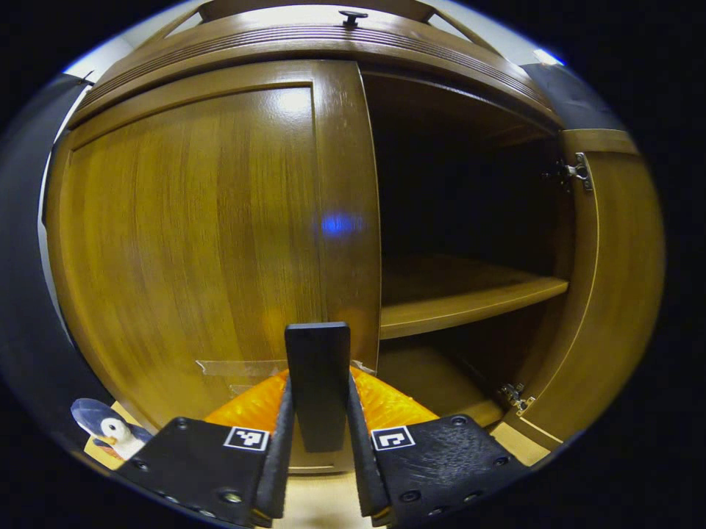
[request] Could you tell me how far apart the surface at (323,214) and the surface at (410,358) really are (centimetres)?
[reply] 48.9 cm
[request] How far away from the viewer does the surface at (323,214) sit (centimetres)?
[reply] 12.2 cm
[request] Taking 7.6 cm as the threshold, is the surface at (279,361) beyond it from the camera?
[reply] yep
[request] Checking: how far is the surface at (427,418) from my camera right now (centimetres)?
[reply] 7.2 cm
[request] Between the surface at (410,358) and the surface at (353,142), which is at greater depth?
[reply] the surface at (410,358)
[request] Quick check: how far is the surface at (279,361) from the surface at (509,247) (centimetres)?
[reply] 34.3 cm
